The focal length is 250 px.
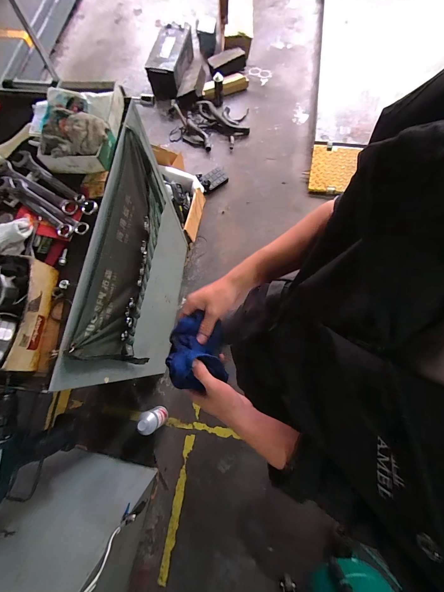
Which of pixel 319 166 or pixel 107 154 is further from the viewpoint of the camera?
pixel 319 166

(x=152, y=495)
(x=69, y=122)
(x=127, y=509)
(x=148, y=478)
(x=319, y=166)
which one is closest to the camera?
(x=69, y=122)

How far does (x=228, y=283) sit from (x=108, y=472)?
1065 mm

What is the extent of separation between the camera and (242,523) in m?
1.24

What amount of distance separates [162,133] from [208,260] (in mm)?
1078

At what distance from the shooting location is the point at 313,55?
2.04 m

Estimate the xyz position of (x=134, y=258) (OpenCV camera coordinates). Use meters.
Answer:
(-0.228, -0.098, 0.650)

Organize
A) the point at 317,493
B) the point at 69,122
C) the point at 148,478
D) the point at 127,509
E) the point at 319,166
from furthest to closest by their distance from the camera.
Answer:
1. the point at 319,166
2. the point at 148,478
3. the point at 127,509
4. the point at 69,122
5. the point at 317,493

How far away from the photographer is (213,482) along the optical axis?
4.237 feet

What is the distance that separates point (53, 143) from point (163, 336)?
39.08 inches

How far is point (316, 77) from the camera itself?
1.97 m

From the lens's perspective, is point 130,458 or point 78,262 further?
point 130,458

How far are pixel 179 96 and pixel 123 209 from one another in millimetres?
1790

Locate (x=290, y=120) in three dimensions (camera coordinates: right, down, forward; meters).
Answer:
(0.513, -1.321, 1.862)

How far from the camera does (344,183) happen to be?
5.352 feet

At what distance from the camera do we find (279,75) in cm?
193.6

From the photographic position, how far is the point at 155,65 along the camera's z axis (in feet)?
5.88

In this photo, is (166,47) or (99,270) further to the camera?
(166,47)

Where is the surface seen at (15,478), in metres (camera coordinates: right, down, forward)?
(-0.398, 0.352, 0.482)

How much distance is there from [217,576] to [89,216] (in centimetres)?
166.1

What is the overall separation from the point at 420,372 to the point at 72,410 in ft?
4.92

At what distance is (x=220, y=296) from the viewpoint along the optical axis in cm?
43.6

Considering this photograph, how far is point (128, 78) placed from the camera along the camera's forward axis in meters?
2.02
